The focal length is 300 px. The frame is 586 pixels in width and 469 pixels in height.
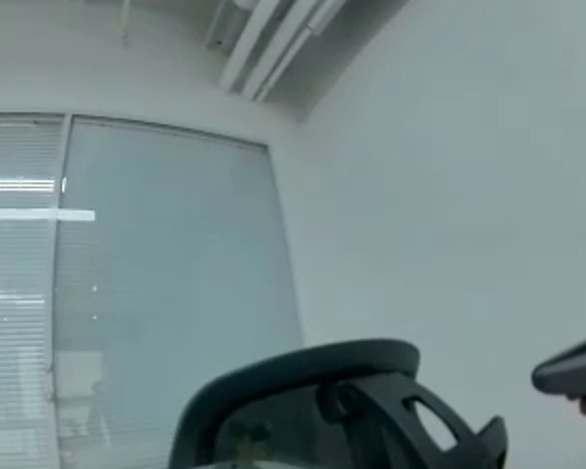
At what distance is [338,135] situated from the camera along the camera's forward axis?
1.787 m

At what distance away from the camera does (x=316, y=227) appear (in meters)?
1.710

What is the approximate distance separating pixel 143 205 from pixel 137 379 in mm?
751

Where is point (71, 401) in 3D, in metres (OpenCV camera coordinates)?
(-0.756, 0.551, 0.748)

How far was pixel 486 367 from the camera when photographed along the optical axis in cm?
94.8

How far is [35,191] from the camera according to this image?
3.279 feet

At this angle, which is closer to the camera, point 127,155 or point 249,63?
point 127,155

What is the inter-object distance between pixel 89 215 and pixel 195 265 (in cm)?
50.1

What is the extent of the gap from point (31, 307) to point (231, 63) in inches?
63.50

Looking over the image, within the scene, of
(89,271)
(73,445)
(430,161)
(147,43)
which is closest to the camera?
(73,445)

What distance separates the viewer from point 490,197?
106.6 centimetres

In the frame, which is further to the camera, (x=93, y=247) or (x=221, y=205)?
(x=221, y=205)

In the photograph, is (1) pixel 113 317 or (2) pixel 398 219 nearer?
(1) pixel 113 317

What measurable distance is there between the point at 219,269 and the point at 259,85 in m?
1.194

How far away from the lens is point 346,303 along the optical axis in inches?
60.49

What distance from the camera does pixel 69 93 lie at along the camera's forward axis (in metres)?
1.279

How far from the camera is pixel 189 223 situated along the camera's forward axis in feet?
4.357

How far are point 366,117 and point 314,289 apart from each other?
36.36 inches

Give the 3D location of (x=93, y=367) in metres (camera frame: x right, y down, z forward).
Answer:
(-0.702, 0.450, 0.845)

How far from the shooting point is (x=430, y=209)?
49.68 inches

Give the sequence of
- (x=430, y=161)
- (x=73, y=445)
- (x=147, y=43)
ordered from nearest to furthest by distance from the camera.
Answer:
(x=73, y=445) → (x=430, y=161) → (x=147, y=43)

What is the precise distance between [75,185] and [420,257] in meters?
1.471

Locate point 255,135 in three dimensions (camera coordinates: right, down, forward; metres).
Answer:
(-0.200, -0.581, 1.796)
